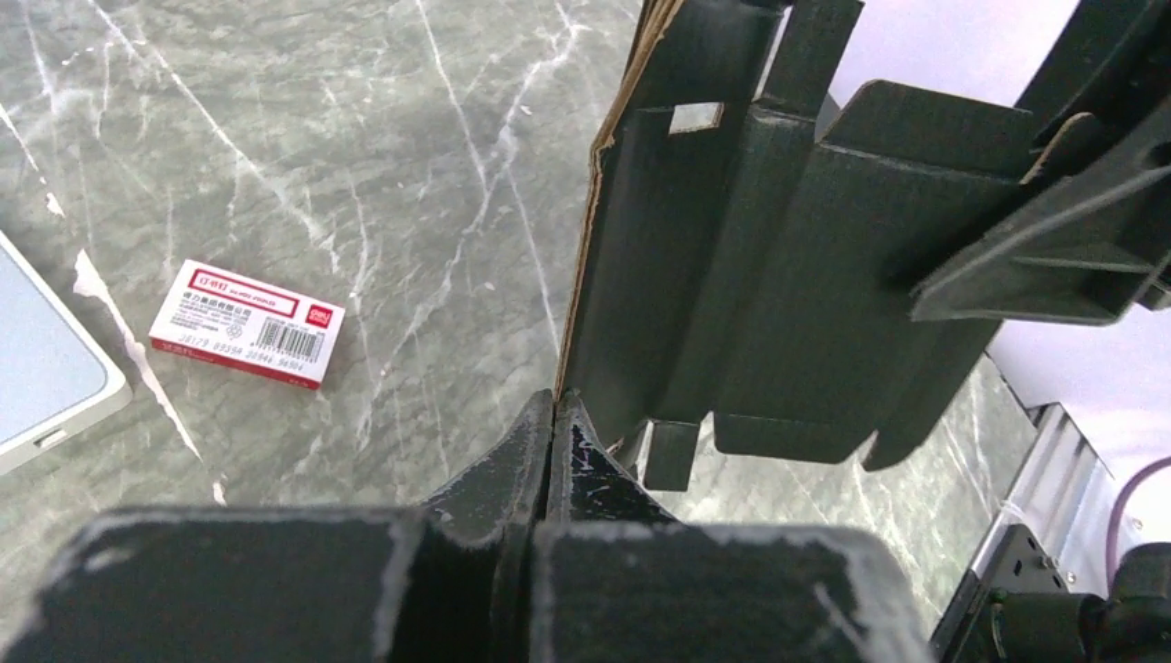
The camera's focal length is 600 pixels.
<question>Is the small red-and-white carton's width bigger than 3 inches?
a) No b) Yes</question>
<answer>a) No</answer>
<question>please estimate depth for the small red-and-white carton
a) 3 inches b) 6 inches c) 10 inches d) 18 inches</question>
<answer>c) 10 inches</answer>
